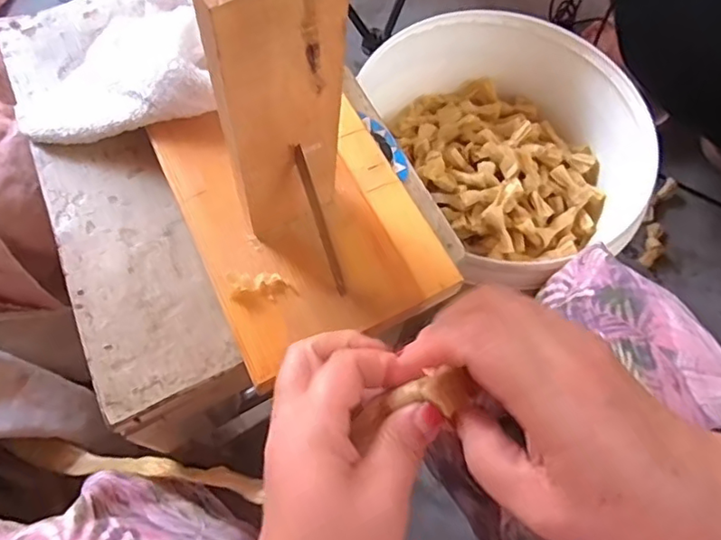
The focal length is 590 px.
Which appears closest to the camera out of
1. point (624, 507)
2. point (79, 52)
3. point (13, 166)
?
point (624, 507)

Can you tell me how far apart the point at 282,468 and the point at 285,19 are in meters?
0.184

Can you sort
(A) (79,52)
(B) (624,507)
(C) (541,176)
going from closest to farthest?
1. (B) (624,507)
2. (A) (79,52)
3. (C) (541,176)

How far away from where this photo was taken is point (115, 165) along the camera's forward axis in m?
0.411

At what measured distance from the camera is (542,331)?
249mm

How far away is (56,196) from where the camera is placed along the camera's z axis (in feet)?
1.318

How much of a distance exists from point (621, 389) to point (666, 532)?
0.051 m

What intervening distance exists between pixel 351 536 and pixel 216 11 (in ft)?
0.674

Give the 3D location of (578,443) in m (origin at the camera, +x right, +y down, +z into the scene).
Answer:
(0.080, 0.064, 0.234)

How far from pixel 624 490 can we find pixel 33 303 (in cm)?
48.7

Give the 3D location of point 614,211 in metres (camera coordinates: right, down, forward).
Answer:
(0.256, -0.062, 0.617)

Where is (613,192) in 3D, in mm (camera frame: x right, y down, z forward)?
(260, -83, 629)

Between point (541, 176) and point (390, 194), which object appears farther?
point (541, 176)

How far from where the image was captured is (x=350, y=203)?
1.251ft

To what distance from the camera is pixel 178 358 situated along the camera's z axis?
1.195 feet

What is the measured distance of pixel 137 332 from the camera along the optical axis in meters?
0.369

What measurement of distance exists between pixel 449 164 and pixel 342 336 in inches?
15.65

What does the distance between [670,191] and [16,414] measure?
901mm

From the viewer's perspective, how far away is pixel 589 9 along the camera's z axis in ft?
3.424

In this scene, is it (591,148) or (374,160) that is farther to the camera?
(591,148)

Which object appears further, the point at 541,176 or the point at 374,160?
the point at 541,176

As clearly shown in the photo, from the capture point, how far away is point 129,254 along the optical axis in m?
0.387

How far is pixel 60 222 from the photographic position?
15.52 inches
